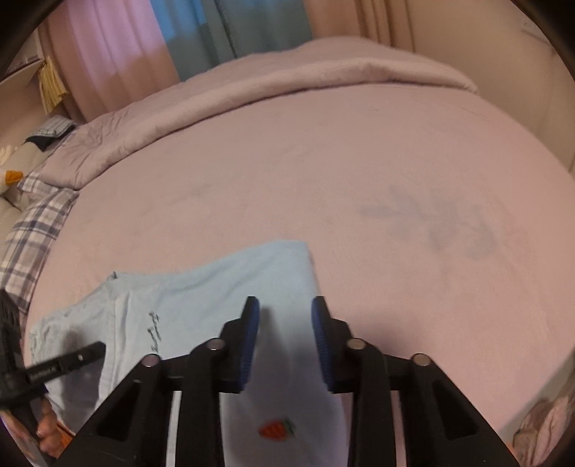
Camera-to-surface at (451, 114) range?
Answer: It's 29.9 cm away.
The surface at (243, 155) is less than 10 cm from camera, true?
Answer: no
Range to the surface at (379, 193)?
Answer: Somewhere near 21.3 cm.
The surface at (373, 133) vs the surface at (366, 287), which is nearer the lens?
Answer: The surface at (366, 287) is closest.
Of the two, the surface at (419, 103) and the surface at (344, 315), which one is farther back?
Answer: The surface at (419, 103) is the farther one.
